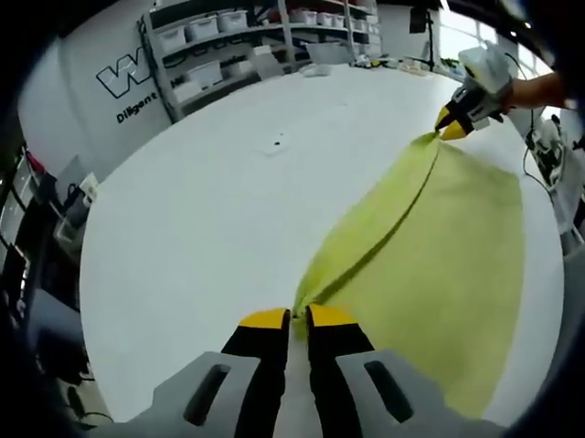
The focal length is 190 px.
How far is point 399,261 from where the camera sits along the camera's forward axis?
144mm

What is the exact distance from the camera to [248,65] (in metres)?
1.56

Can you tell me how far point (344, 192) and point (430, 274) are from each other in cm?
13.0

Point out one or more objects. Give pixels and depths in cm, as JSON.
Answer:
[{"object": "yellow-green garment", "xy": [430, 265], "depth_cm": 13.6}, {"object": "white counter", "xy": [210, 210], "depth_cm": 23.2}]

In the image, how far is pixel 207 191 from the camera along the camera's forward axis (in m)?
0.26

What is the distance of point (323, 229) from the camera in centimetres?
18.9

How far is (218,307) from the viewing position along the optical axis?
15.2 centimetres

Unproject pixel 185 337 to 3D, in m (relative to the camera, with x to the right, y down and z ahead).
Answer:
(-0.103, 0.110, 0.133)

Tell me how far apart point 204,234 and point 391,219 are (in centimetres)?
20.4

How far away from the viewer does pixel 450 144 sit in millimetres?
246

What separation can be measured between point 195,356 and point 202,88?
2221mm

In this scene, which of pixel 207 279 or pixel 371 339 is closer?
pixel 371 339

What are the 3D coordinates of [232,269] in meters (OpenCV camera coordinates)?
(-0.061, 0.049, 0.175)

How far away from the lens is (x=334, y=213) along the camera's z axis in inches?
7.85

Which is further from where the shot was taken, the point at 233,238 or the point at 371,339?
the point at 233,238

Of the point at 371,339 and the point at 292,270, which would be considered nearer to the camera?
the point at 371,339

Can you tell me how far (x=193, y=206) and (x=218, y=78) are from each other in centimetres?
215.6

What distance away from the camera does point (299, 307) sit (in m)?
0.13
